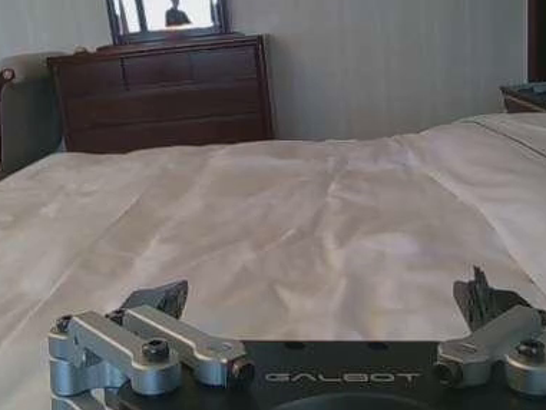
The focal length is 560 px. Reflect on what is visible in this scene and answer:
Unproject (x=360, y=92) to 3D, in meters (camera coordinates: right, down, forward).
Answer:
(0.541, -0.698, 3.418)

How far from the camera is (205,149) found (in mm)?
1514

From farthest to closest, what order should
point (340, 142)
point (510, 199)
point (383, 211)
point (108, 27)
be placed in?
point (108, 27) > point (340, 142) > point (383, 211) > point (510, 199)

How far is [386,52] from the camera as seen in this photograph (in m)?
3.333

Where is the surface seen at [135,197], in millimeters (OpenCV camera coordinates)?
(-275, -17, 1142)

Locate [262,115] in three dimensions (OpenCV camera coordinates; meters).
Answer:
(-0.053, -0.485, 3.004)

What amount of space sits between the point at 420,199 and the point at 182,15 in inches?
106.33

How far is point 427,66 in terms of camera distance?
3347 millimetres

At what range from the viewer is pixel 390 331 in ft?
1.904

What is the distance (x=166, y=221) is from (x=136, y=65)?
2.181m

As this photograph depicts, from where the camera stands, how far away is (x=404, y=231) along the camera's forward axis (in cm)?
79.7

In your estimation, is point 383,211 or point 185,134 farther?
point 185,134

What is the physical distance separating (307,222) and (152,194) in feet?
1.193

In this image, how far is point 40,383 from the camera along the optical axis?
583 mm

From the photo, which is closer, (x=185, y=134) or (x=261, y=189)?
(x=261, y=189)

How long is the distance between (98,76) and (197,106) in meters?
0.551

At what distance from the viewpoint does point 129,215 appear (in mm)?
1021

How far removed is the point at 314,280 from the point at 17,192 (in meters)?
0.825

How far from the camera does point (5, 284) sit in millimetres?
796

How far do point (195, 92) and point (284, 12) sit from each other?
2.602 ft

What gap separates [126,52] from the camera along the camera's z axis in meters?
2.949

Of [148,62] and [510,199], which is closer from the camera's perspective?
[510,199]

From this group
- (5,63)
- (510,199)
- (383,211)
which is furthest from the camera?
(5,63)
